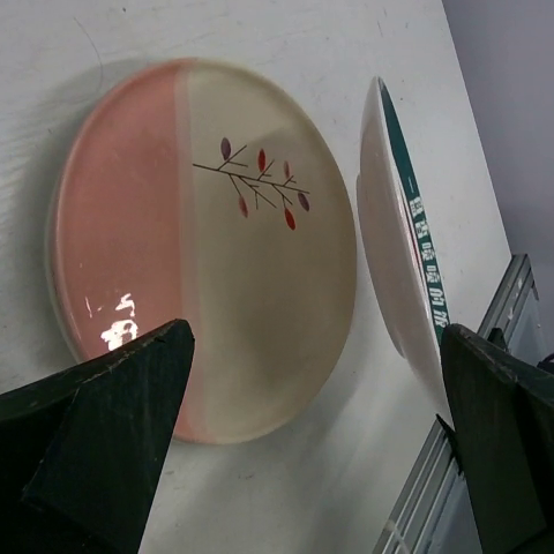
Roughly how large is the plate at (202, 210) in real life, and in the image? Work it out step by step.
Physical size: about 19.9 cm
Opposite edges: (202, 60), (202, 441)
Size in the image = 441 - 60 = 381 px
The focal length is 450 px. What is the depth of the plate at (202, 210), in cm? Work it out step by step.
Distance = focal length * physical size / size in the image = 450 * 19.9 / 381 = 23.5 cm
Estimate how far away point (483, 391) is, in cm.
10.7
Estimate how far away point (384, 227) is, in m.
0.193
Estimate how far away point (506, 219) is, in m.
0.735
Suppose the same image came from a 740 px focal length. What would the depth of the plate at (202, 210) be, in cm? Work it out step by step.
Distance = focal length * physical size / size in the image = 740 * 19.9 / 381 = 38.7 cm
